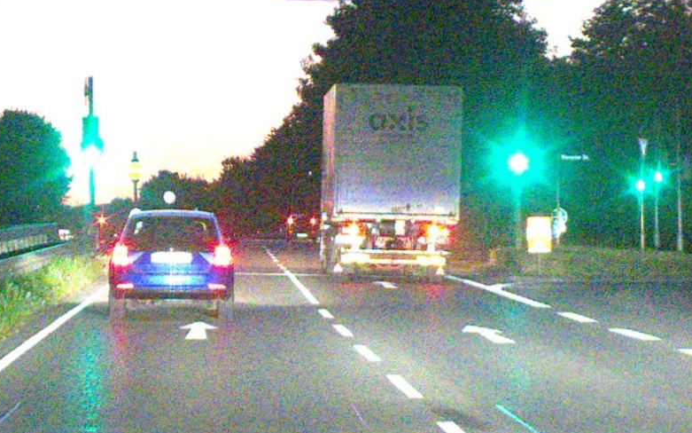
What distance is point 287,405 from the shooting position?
2345 centimetres

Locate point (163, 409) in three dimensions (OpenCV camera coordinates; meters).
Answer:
(-1.38, 1.44, 22.88)

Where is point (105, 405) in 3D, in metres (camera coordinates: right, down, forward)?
(-1.84, 1.44, 23.20)

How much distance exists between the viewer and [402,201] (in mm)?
60209

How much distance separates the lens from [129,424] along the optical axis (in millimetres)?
21156

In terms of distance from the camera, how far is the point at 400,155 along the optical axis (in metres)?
60.2

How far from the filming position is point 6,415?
22.0 m

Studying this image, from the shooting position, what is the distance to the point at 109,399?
24078 millimetres

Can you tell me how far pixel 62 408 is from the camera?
22.9 metres

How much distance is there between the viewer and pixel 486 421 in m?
21.9

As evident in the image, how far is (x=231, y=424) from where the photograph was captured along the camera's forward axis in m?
21.3

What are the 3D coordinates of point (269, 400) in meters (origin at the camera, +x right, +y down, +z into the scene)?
(-0.60, 1.45, 24.05)
